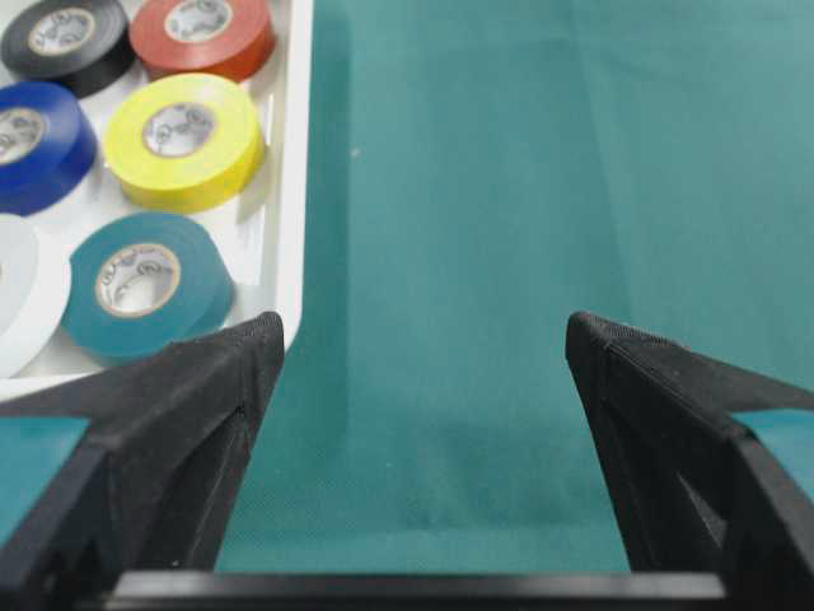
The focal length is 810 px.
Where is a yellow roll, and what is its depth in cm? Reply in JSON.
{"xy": [185, 149], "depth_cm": 40.7}
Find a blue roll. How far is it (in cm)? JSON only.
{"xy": [46, 133], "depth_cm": 39.6}
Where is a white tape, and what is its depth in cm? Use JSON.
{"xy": [34, 266], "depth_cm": 33.8}
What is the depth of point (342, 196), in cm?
38.6
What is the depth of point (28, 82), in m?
0.418
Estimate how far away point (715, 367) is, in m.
0.122
